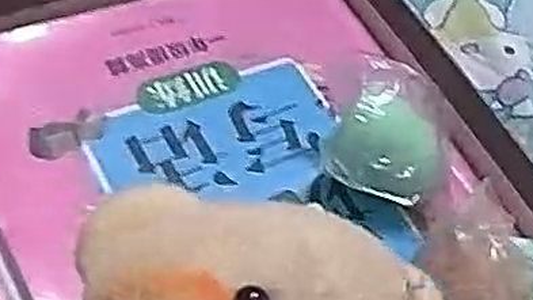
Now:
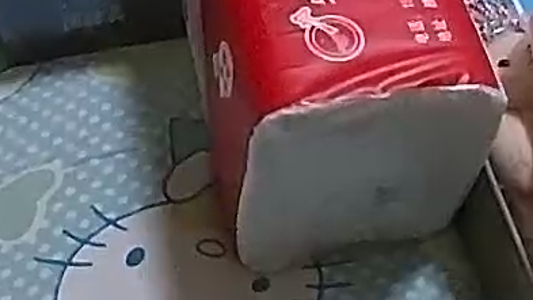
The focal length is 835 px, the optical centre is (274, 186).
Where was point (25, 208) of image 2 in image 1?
out of view
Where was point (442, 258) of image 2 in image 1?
out of view
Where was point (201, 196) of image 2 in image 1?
out of view
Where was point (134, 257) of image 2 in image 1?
out of view
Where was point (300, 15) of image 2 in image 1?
out of view
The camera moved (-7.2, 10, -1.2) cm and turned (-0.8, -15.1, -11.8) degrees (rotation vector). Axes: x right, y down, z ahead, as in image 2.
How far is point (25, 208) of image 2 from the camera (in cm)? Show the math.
Same point in image 1: out of view, so can't triangulate
Estimated depth ≈ 28.1 cm
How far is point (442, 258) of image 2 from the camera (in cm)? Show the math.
Same point in image 1: out of view, so can't triangulate
Estimated depth ≈ 28.9 cm
